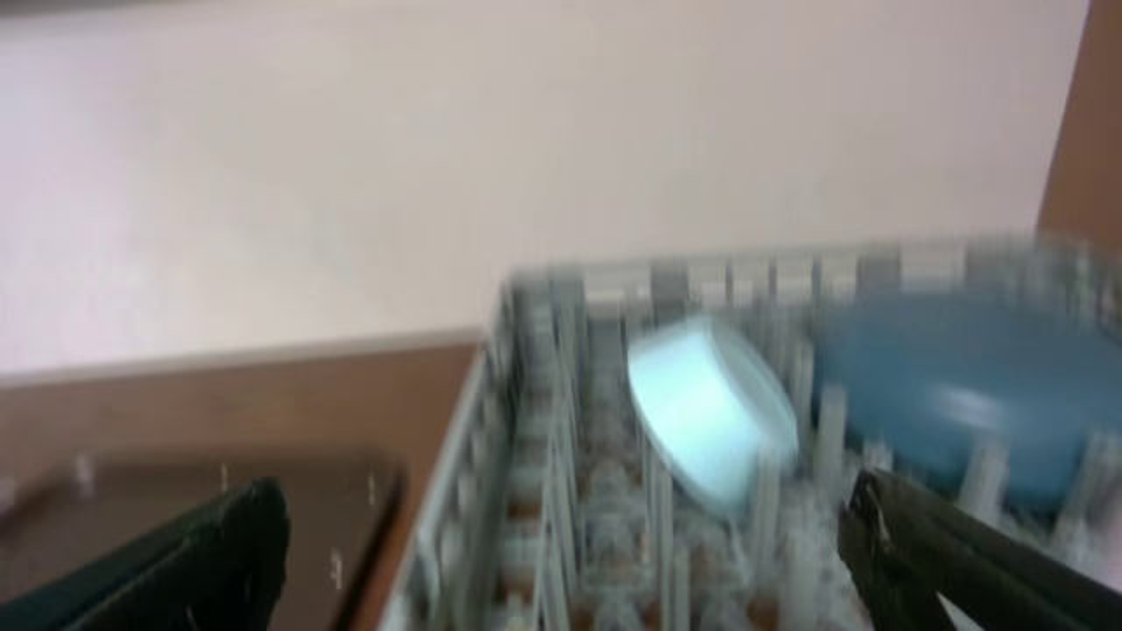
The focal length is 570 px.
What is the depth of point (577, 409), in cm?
45.2
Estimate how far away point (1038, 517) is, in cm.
30.9
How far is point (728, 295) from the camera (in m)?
0.52
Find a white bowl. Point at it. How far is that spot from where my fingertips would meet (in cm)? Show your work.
Where the fingertips would meet: at (554, 521), depth ≈ 9.5 cm
White bowl: at (707, 391), depth ≈ 30.6 cm
Ahead = object depth - fingertip depth = 30.6 - 9.5 = 21.1 cm
Right of the fingertips ≈ 8.2 cm
Down from the fingertips ≈ 0.8 cm
Distance = √(ahead² + right² + down²) = √(21.1² + 8.2² + 0.8²) = 22.7 cm
